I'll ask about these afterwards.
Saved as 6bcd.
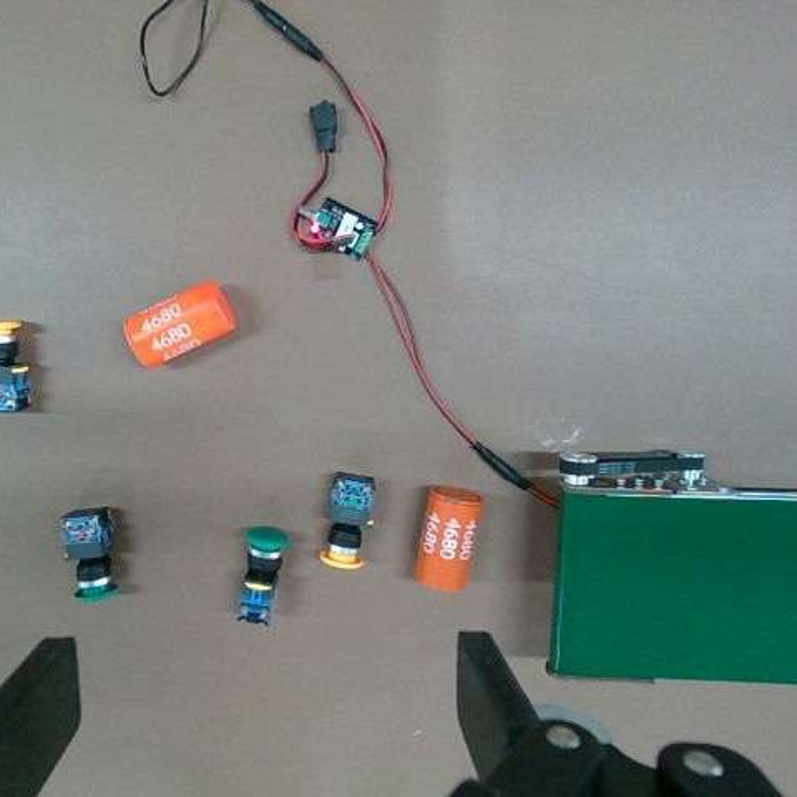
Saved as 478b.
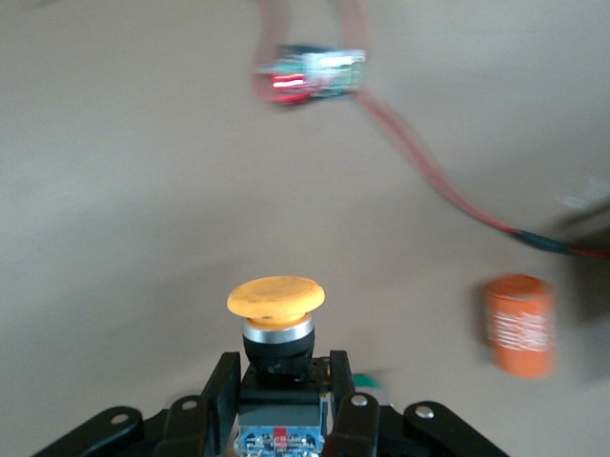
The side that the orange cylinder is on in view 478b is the right.
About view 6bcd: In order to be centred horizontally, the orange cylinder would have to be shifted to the right.
